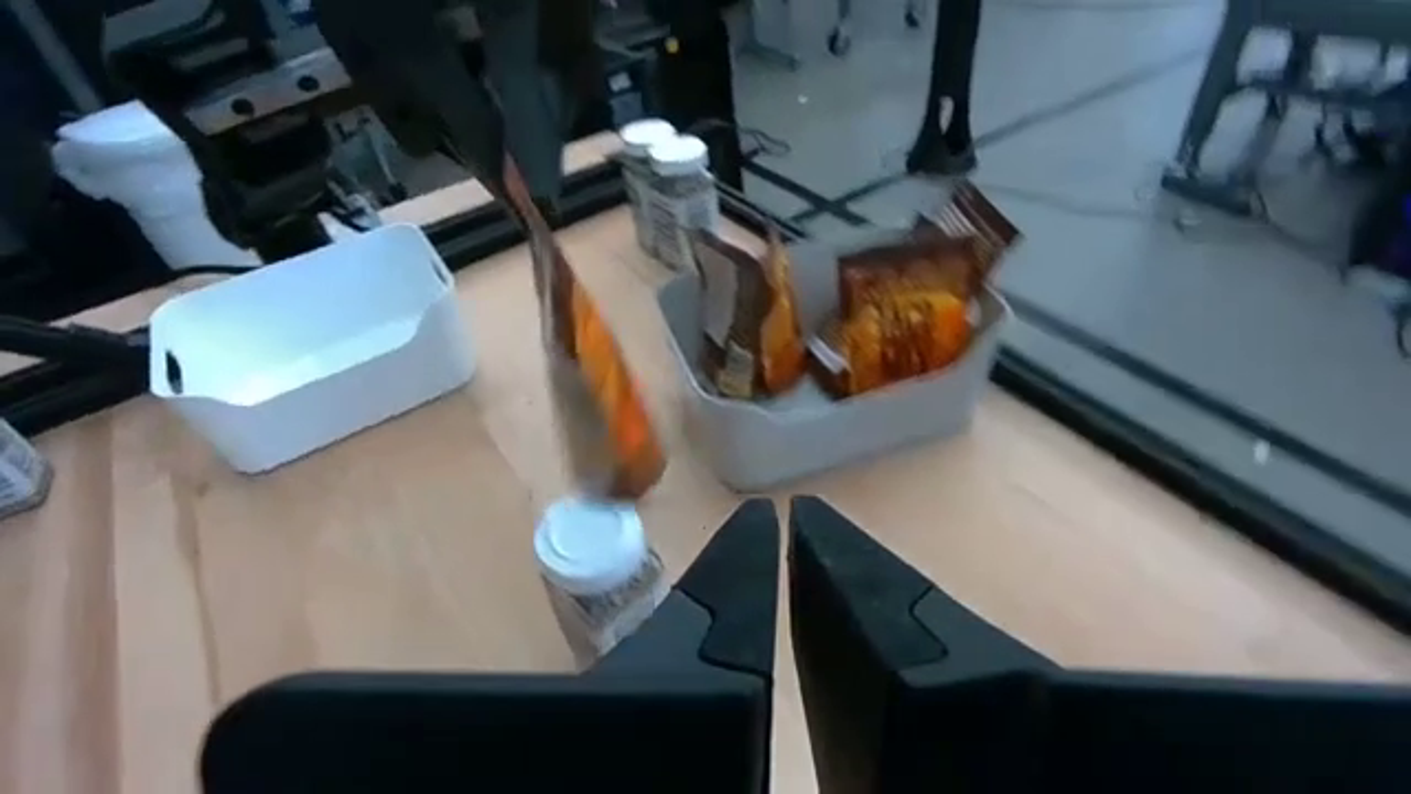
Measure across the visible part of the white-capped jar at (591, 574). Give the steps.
Real size ≈ 4.5 cm
Endpoints: (550, 594), (650, 546)
Apparent size = √((650 - 550)² + (594 - 546)²) = 111 px
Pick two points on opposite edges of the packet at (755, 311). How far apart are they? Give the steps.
Real size ≈ 5.9 cm
Endpoints: (703, 317), (795, 307)
Apparent size = √((795 - 703)² + (317 - 307)²) = 93 px
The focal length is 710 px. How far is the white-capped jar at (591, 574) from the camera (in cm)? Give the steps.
Depth = focal length × real size / apparent size = 710 × 4.5 / 111 = 28.8 cm
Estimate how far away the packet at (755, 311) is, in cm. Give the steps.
Depth = focal length × real size / apparent size = 710 × 5.9 / 93 = 45.0 cm
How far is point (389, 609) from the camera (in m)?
0.399
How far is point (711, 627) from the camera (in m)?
0.065
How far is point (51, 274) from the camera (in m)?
2.187
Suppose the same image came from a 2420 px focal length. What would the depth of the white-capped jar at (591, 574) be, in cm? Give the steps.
Depth = focal length × real size / apparent size = 2420 × 4.5 / 111 = 98.1 cm
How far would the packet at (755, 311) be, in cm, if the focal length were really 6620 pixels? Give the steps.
Depth = focal length × real size / apparent size = 6620 × 5.9 / 93 = 420.0 cm
